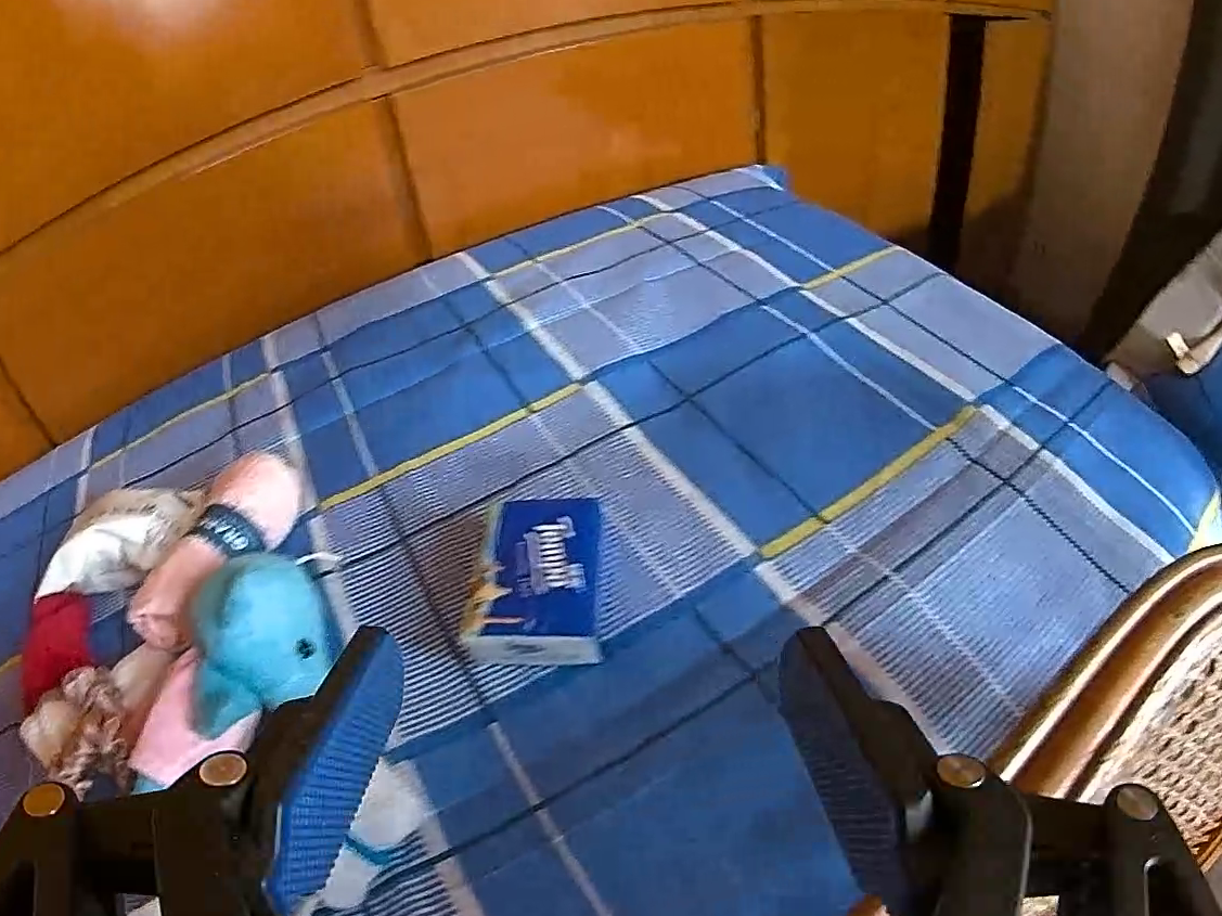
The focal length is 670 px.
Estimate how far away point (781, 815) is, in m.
0.197
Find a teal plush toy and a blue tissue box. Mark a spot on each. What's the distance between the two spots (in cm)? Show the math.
Teal plush toy: at (264, 624), depth ~ 22.3 cm
Blue tissue box: at (535, 600), depth ~ 25.2 cm
Offset across the image ~ 10.1 cm
Depth offset = 25.2 - 22.3 = 2.9 cm
Distance = sqrt(offset across the image**2 + depth offset**2) = sqrt(10.1**2 + 2.9**2) = 10.5 cm
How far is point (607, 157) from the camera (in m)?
0.566
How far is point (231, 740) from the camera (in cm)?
20.2
